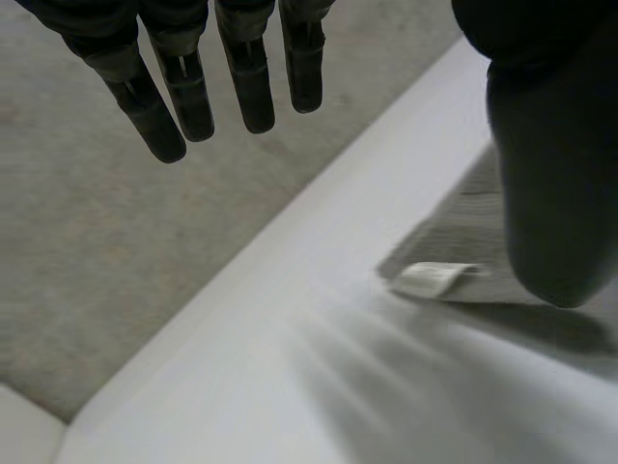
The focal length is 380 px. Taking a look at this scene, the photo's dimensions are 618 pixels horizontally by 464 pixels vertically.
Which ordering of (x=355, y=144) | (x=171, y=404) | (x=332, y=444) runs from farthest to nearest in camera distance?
1. (x=355, y=144)
2. (x=171, y=404)
3. (x=332, y=444)

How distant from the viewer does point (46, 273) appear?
61.0 centimetres

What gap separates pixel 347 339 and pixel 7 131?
59.4cm

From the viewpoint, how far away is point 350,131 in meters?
0.774

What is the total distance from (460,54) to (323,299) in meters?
0.618

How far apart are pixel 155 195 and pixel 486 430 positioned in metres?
0.599

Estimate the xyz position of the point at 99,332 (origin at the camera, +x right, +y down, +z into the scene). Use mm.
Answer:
(-362, 167, 649)

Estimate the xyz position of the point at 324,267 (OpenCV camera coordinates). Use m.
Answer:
(0.019, 0.040, 0.477)

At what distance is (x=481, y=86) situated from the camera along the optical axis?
1.923 feet

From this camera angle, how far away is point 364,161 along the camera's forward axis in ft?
2.111

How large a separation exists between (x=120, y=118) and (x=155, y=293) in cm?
30.4

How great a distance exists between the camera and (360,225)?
0.490 m

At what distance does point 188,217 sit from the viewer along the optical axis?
680 mm

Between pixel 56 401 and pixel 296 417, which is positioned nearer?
pixel 296 417

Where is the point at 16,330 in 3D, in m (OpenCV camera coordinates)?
(-0.472, 0.153, 0.605)

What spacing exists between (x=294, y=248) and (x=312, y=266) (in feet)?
0.259

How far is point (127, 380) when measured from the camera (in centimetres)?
62.0

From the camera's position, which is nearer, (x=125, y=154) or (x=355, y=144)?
(x=125, y=154)

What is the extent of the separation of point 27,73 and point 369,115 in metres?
0.592

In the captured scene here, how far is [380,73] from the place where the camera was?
78.5 cm

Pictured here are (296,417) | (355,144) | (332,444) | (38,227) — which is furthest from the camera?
(355,144)

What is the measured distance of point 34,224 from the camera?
59.6 centimetres

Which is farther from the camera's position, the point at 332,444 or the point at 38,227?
the point at 38,227
